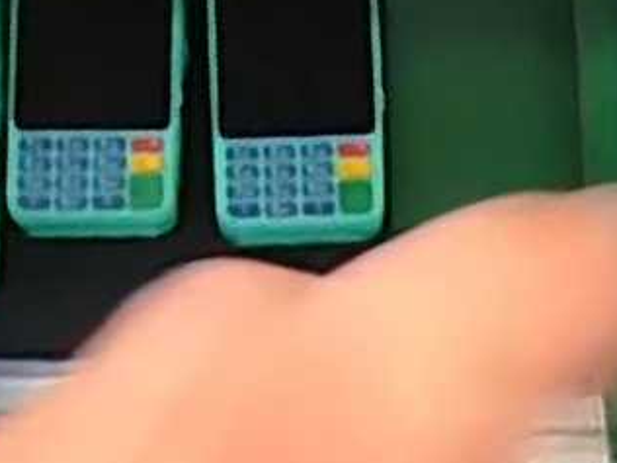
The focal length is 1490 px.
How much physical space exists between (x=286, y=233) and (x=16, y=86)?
135mm

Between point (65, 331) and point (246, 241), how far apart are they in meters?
0.09

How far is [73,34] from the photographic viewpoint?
65.8 cm

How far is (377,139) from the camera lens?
642 mm

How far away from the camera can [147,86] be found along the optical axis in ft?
2.14

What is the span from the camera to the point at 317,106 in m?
0.65

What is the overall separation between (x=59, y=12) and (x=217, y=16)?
0.07 metres

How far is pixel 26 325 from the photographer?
2.139 ft

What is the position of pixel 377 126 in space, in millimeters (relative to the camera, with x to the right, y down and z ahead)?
(30, -46, 644)

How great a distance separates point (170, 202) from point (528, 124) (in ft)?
0.60

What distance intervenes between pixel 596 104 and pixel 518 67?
50mm

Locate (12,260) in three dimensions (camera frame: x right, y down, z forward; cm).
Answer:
(-12.8, 1.3, 65.0)

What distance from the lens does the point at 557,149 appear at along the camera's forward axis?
715 mm

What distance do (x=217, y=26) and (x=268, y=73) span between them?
3.1cm

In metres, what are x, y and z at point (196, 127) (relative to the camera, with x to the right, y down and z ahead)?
(-0.049, -0.045, 0.651)

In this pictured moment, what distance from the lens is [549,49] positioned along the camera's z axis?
2.381 feet

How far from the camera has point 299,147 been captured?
64.3 centimetres

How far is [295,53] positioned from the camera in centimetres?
65.1
